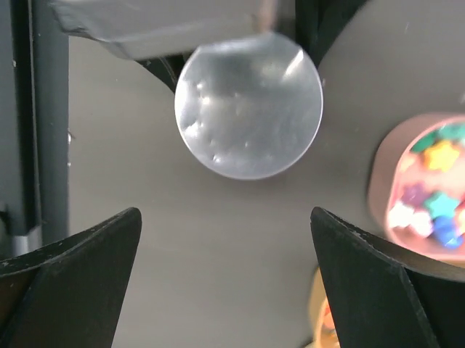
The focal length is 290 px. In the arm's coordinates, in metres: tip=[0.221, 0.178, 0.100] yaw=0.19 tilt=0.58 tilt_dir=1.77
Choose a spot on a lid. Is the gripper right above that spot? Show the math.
Lid: pixel (248, 105)
Going straight down, the gripper lands at: (227, 169)
Error right in the picture ≈ 0.012 m
Error up in the picture ≈ 0.055 m
Picture right, in the arm's axes = (cos(yaw), sin(yaw)) = (cos(0.19), sin(0.19)) = (0.982, 0.189)
Picture up, in the arm's axes = (-sin(yaw), cos(yaw)) = (-0.189, 0.982)
Move = error right × picture right + error up × picture up = 0.012 × (0.982, 0.189) + 0.055 × (-0.189, 0.982) = (0.001, 0.056) m
New position = tip + move = (0.221, 0.178) + (0.001, 0.056) = (0.222, 0.234) m
Distance to move = √(0.001² + 0.056²) = 0.056 m
Lined up (within 0.02 m)? 0.056 ≥ 0.02, so no
